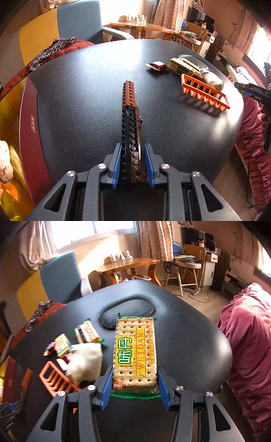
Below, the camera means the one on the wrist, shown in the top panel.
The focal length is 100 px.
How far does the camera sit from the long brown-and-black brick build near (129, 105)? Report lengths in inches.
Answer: 5.5 in.
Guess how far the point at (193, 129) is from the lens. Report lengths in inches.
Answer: 6.2 in.
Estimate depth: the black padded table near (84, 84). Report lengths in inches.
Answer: 7.6 in.
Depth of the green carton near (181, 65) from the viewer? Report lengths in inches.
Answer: 8.8 in.
